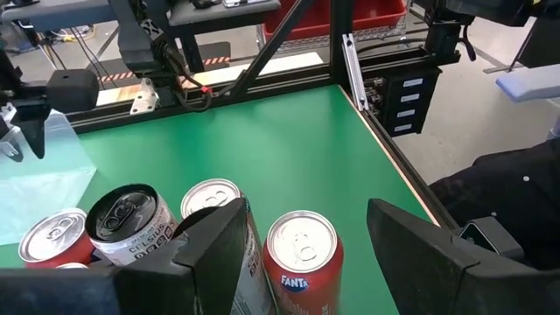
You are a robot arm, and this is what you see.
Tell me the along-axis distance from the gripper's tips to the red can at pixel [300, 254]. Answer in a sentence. Only counting the approach direction, the red can at pixel [300, 254] is forward of the fingertip plane by 7.7 centimetres.
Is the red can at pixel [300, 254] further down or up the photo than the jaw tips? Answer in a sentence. The red can at pixel [300, 254] is further down in the photo.
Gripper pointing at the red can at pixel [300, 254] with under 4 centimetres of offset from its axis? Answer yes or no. no
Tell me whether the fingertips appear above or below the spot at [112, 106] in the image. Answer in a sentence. In the image, the fingertips are below the spot at [112, 106].
